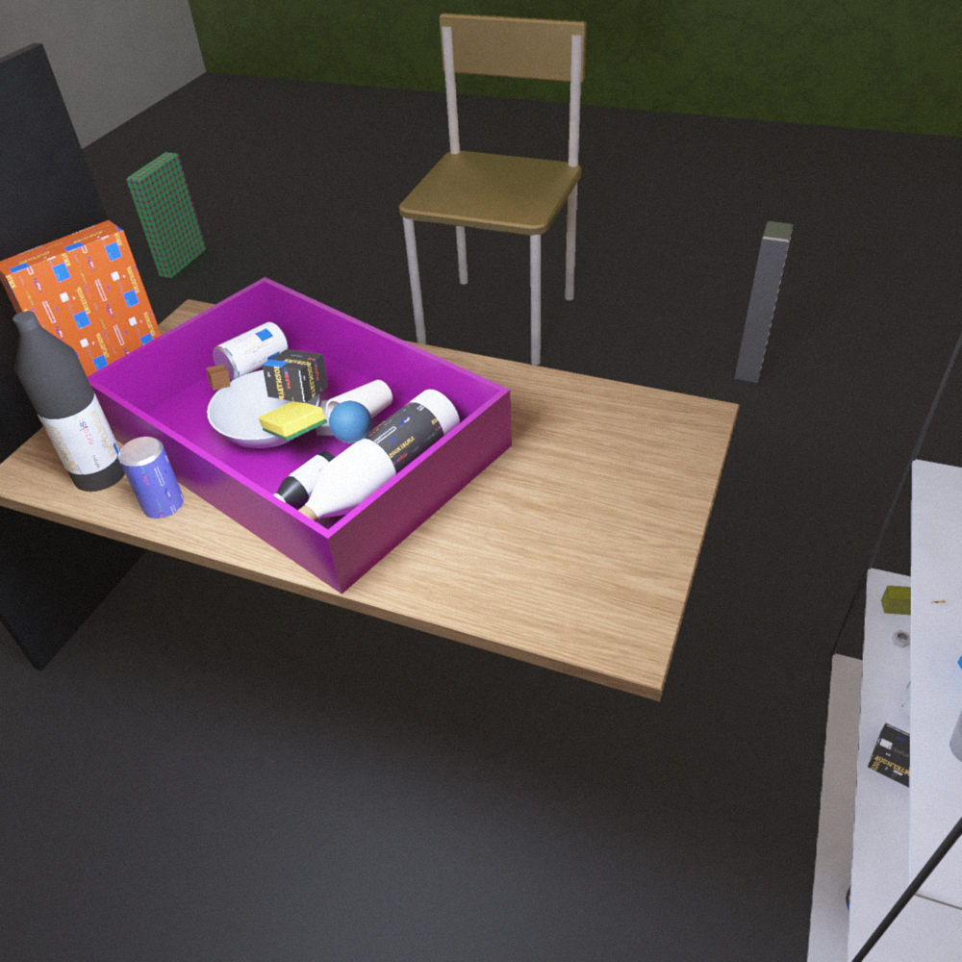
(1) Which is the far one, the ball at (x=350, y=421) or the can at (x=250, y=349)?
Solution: The can lies farther out.
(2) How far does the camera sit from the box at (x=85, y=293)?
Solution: About 4.7 ft from the camera.
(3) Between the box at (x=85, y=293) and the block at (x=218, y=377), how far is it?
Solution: 0.8 ft
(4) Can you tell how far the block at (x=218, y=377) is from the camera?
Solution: Close to 4.9 ft.
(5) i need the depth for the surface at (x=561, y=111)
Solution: About 13.3 ft from the camera.
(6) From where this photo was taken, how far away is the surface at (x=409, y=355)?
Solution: Around 4.8 ft.
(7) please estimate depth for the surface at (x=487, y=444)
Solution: 4.5 ft.
